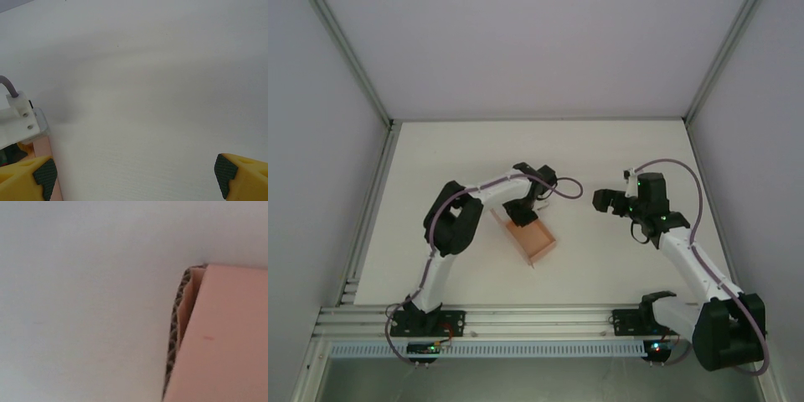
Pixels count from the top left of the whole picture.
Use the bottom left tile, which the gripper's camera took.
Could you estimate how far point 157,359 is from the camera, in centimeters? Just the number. 8.9
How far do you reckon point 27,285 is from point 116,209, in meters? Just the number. 0.034
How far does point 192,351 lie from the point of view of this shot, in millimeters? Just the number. 59
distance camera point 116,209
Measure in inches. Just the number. 2.7
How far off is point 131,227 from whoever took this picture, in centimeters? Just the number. 7.1
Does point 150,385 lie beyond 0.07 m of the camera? Yes
